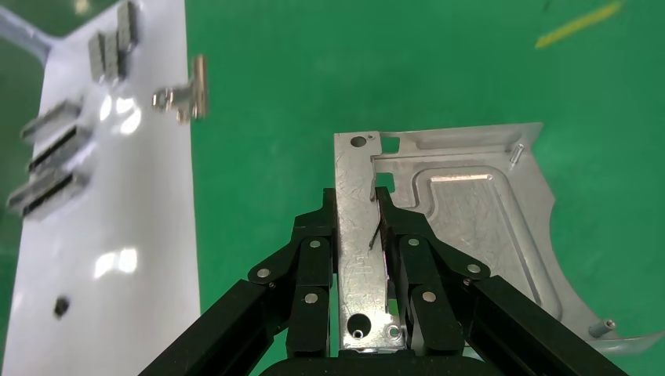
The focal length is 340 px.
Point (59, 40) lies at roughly 668mm from the camera.
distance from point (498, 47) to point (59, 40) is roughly 807mm
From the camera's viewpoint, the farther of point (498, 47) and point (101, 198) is point (101, 198).
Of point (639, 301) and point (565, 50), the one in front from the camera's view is point (639, 301).
